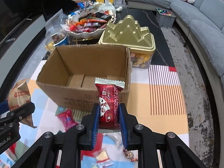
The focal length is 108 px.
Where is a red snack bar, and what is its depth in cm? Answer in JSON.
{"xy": [109, 104], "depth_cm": 11.3}
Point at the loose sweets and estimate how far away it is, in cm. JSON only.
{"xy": [102, 160], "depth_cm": 23.8}
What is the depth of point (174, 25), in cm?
142.1
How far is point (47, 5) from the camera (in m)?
1.275
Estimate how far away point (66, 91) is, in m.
0.233
